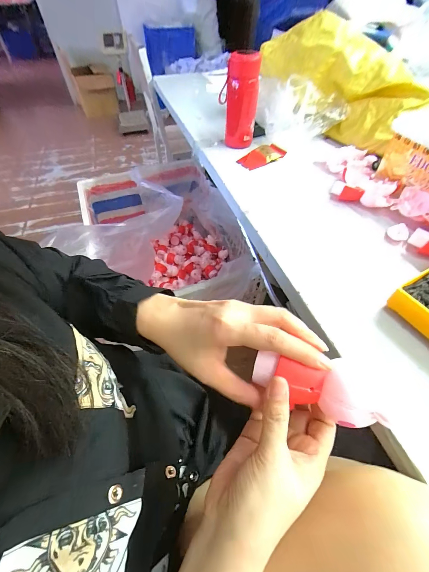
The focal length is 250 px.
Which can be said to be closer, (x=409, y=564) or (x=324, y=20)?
(x=409, y=564)

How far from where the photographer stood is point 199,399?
38.5 cm

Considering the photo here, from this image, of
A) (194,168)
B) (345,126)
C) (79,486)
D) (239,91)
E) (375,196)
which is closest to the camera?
(79,486)

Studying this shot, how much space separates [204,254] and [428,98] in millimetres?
871

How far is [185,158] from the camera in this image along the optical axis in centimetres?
130.2

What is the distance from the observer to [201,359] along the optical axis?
0.704 feet

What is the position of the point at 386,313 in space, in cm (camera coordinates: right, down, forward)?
(22.8, 3.7, 33.5)

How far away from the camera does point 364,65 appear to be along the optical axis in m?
0.58

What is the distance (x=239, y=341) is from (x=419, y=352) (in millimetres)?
245

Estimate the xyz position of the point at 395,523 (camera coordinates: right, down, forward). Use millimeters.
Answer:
(120, 159, 169)

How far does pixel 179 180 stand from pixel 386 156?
3.360 feet

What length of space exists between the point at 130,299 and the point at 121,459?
0.15 m

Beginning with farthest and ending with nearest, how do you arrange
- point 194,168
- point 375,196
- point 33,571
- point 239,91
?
1. point 194,168
2. point 239,91
3. point 375,196
4. point 33,571

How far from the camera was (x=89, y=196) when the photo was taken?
3.989 ft

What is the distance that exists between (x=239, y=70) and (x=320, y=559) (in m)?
0.75

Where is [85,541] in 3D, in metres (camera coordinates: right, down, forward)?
(-0.086, 0.169, 0.160)

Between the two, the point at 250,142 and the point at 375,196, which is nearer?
the point at 375,196

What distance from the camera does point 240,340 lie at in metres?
0.20

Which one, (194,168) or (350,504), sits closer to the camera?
(350,504)

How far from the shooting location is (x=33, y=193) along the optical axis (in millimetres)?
1940

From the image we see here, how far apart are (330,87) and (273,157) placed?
0.27 metres

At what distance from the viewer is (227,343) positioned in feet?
0.67

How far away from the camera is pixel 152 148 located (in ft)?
7.81
